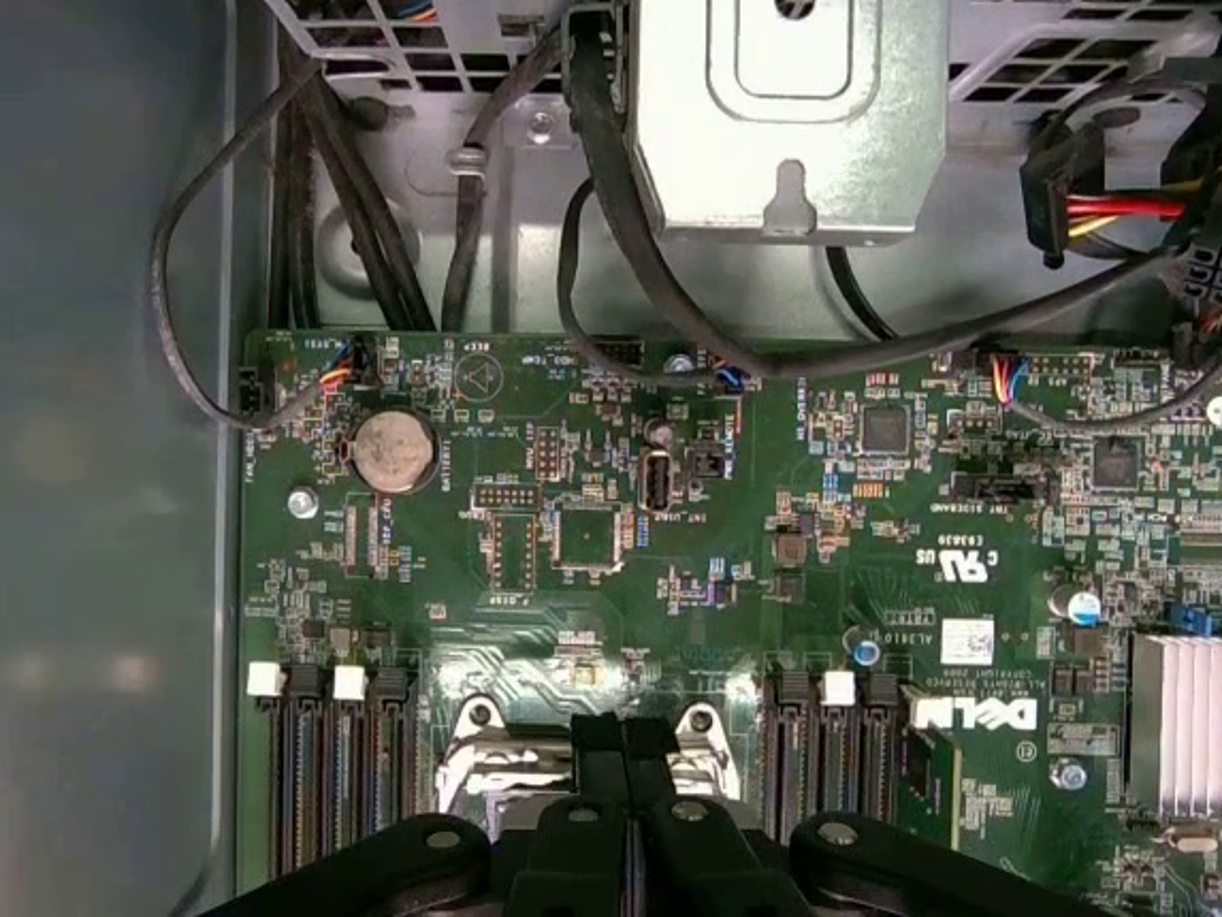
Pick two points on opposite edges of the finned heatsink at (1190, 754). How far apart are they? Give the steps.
Real size ≈ 4.4 cm
Edge pixels: (1190, 638), (1190, 817)
Size in the image = 817 - 638 = 179 px
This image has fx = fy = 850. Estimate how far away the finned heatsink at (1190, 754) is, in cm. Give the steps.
Depth = focal length · real size / size in the image = 850 · 4.4 / 179 = 20.9 cm
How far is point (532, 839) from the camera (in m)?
0.108
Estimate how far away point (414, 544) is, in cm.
21.3
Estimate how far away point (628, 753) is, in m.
0.139
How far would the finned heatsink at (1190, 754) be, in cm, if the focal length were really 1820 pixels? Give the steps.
Depth = focal length · real size / size in the image = 1820 · 4.4 / 179 = 44.7 cm
